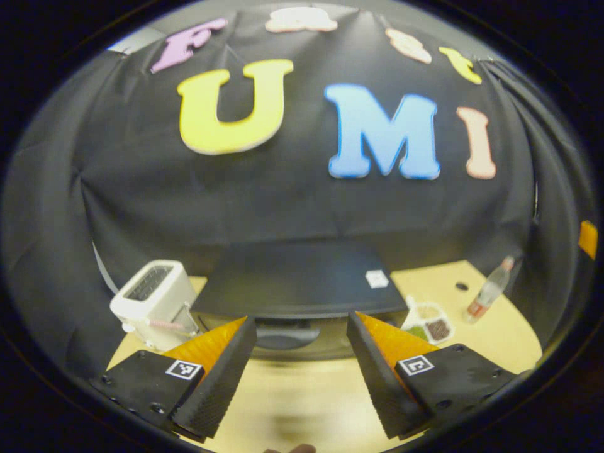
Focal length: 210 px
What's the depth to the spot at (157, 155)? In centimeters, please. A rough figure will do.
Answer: 49 centimetres
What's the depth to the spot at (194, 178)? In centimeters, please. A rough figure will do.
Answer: 53 centimetres
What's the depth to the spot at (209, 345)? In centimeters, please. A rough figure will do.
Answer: 9 centimetres
